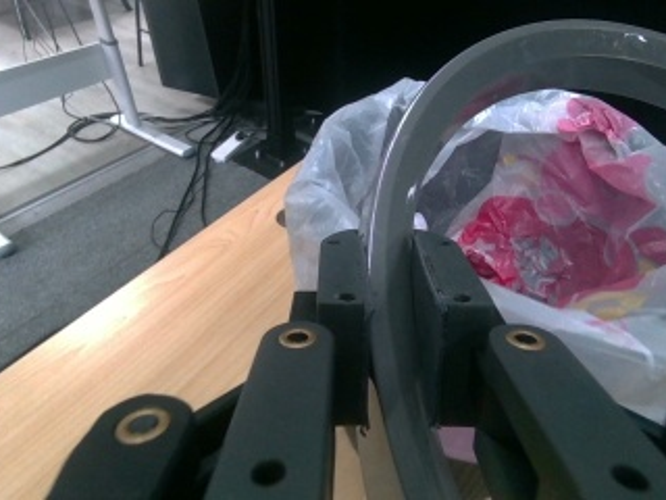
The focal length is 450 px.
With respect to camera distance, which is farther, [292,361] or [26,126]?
[26,126]

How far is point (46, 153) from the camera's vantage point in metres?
1.926

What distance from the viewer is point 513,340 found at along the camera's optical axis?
7.1cm

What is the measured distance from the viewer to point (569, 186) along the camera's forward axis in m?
0.335

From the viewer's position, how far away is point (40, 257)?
1481 mm

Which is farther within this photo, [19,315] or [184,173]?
[184,173]

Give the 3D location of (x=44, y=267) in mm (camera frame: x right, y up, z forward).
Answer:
(-911, -56, 1445)

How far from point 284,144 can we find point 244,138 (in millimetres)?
228

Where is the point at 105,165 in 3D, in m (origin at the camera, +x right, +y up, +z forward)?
(-0.931, 0.345, 1.866)

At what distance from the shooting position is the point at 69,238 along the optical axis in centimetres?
154.8

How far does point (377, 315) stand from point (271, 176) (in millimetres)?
1773

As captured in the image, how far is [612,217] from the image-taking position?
30.3 cm

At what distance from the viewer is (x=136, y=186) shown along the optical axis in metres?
1.769

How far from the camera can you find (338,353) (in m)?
0.080

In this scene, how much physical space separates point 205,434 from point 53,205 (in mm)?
1909

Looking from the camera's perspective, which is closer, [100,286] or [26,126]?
[100,286]

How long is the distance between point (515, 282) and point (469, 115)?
0.231 metres
